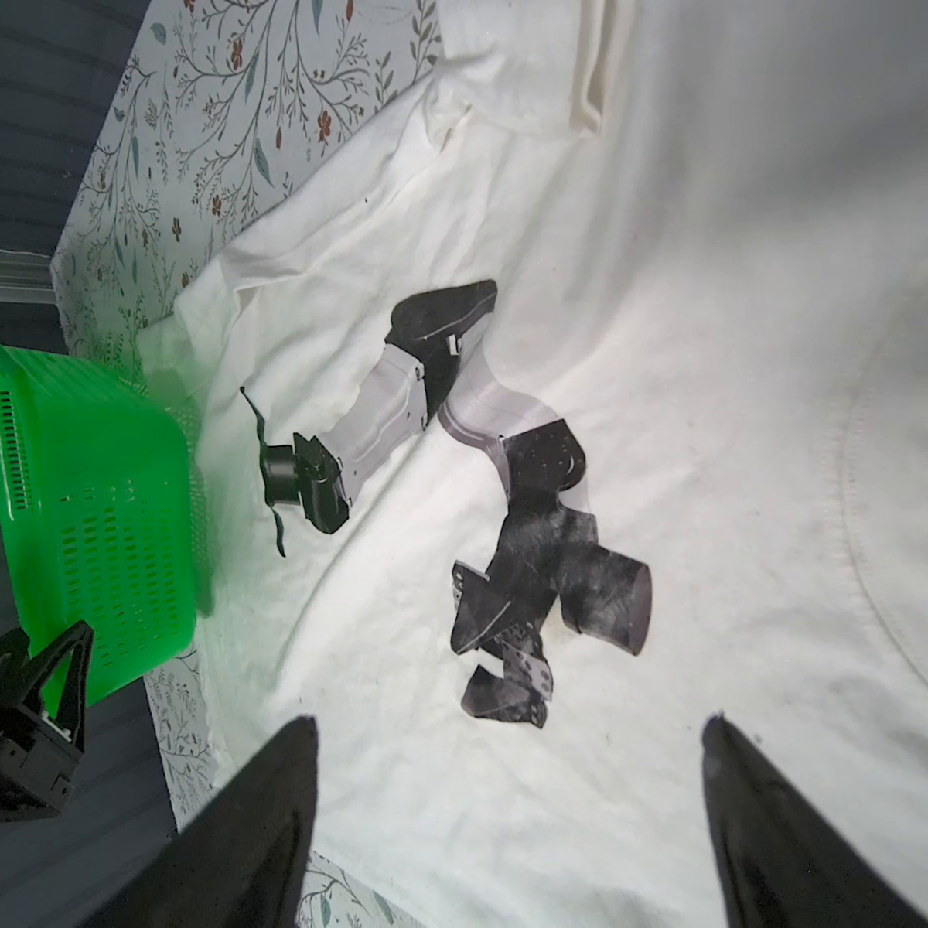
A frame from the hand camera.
For someone looking through this camera's viewfinder, is the green basket at 90,497 on their left or right?
A. left
B. right
A

If each half of the frame held a separate inventory, which half's inventory, right or left, would be missing the green basket at 90,497?
A. left
B. right
B

